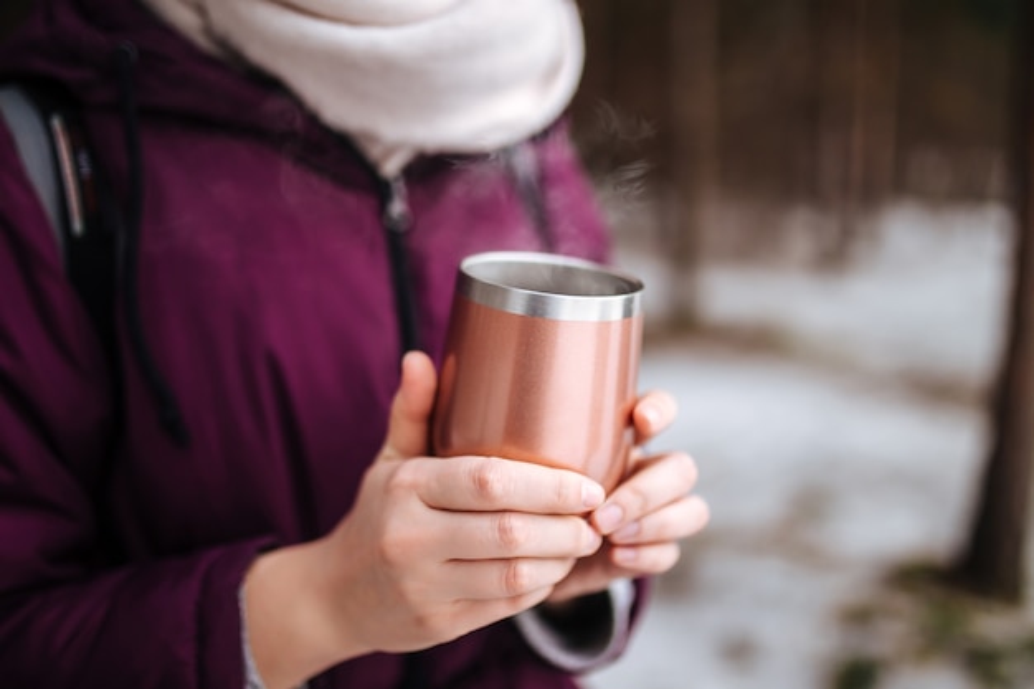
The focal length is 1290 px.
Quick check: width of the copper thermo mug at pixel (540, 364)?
3.5 inches
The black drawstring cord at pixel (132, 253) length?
Approximately 7.6 inches.
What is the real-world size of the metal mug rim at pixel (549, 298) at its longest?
Somewhere around 3.0 inches.
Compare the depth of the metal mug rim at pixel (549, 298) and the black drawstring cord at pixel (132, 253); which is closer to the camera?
The metal mug rim is nearer.
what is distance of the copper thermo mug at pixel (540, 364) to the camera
It's about 21.0 inches away.
